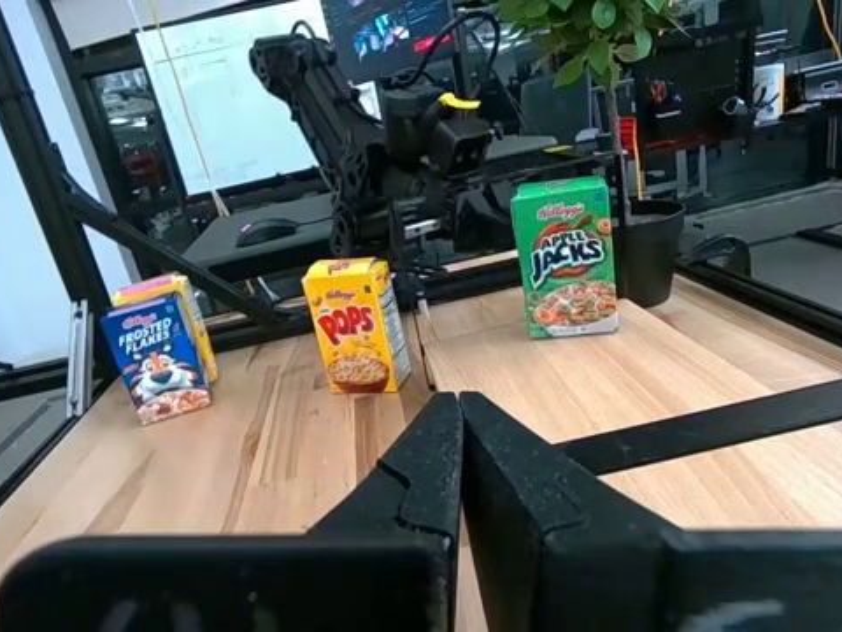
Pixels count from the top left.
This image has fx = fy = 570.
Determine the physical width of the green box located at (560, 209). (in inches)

2.9 inches

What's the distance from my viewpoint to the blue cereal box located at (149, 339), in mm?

571 millimeters

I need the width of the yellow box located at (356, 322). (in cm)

8.0 centimeters

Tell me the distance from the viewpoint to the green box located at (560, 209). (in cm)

44.7 centimeters

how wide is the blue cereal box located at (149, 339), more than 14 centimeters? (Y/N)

N

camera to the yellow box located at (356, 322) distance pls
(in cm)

53.8 centimeters

